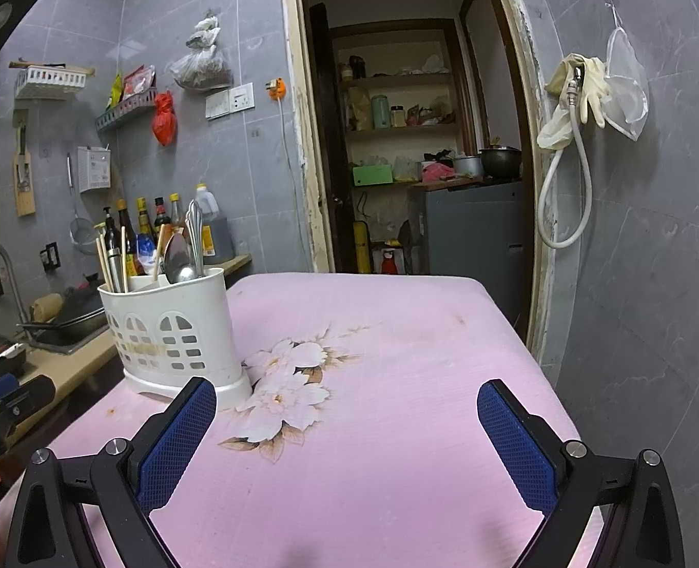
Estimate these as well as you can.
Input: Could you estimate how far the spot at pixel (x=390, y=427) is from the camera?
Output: 23.7 centimeters
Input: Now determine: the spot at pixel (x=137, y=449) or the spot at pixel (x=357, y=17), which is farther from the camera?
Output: the spot at pixel (x=357, y=17)
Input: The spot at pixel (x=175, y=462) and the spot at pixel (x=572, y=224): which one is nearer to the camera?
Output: the spot at pixel (x=175, y=462)
